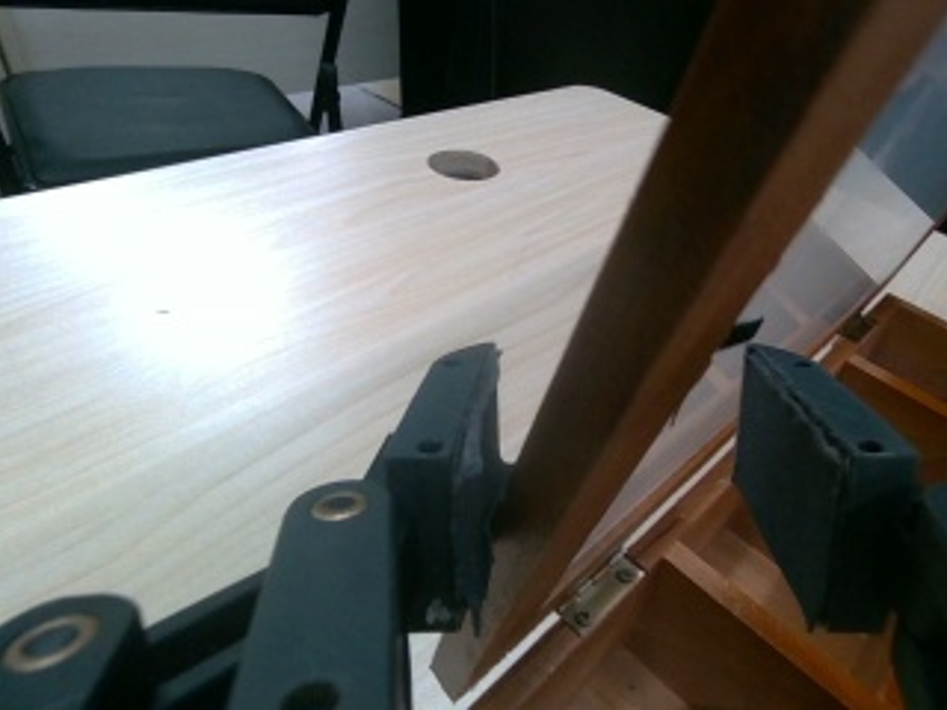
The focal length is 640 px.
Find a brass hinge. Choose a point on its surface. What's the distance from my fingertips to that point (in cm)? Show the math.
Where the fingertips would meet: at (611, 398), depth ≈ 11.4 cm
Brass hinge: at (602, 593), depth ≈ 15.8 cm
Forward = object depth − fingertip depth = 15.8 − 11.4 = 4.4 cm
Right of the fingertips ≈ 0.2 cm
Down from the fingertips ≈ 5.1 cm
Straight-line distance = √(forward² + right² + down²) = √(4.4² + 0.2² + 5.1²) = 6.7 cm
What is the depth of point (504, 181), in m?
0.44
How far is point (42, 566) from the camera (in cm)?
18.8
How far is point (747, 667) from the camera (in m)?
0.16
